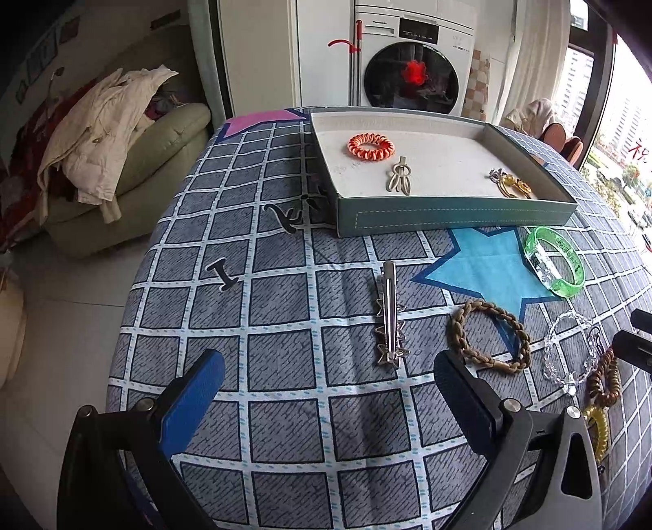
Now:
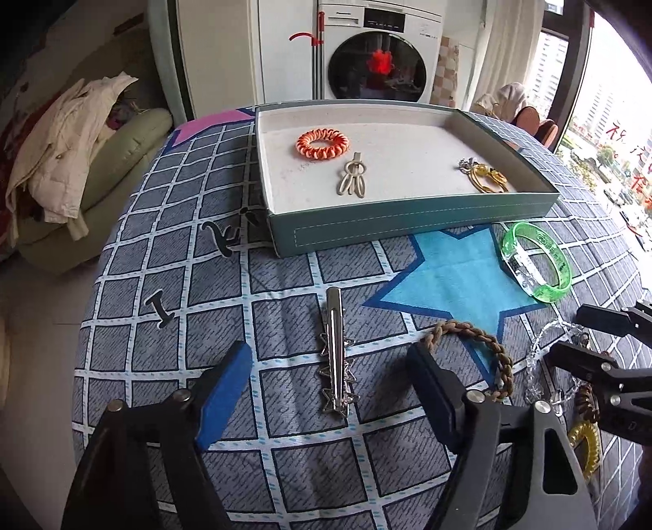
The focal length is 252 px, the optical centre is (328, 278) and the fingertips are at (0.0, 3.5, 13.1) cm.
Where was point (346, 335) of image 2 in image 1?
[398, 302]
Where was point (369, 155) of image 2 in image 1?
[412, 160]
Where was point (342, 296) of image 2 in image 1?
[395, 270]
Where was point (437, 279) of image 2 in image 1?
[470, 266]
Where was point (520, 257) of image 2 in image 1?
[540, 254]
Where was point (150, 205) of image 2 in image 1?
[208, 186]
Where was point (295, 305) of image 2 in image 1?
[354, 276]
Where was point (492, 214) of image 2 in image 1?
[517, 217]
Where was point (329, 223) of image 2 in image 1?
[385, 210]
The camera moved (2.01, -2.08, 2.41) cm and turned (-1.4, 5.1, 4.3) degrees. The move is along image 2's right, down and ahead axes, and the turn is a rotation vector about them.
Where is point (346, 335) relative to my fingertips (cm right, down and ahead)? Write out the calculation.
Match in image 1: (398, 302)
Lens distortion: small
With the camera's turn undone = (398, 302) rotated by (1.4, -5.1, -4.3) degrees = (376, 291)
Parallax in y = 291 - 335 = -44 px
Pixels from centre = 291 - 278 = 13 px
Depth = (focal length * move down - pixels from centre * move ahead) / parallax = (252 * (-2.08) - 13 * 2.41) / (-44) = (-524.16 - 31.33) / (-44) = -555.49 / (-44) = 12.6 cm
Right of the camera = (x - centre x) * depth / focal length = (346 - 328) * 12.6 / 252 = 0.9 cm
Down from the camera = (y - centre y) * depth / focal length = (335 - 278) * 12.6 / 252 = 2.8 cm
Offset = (right, down, depth) - fingertips = (0.9, 2.8, 12.6) - (0.0, 3.5, 13.1) = (0.9, -0.7, -0.5) cm
Between the fingers? yes
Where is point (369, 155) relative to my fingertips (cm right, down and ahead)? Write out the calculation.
Match in image 1: (412, 160)
Lens distortion: too large to triangulate
Depth by eye: about 22.5 cm
Right of the camera: about 4.0 cm
Down from the camera: about -12.1 cm
Offset = (right, down, depth) - fingertips = (4.0, -12.1, 22.5) - (0.0, 3.5, 13.1) = (4.0, -15.6, 9.4) cm
Between the fingers? no
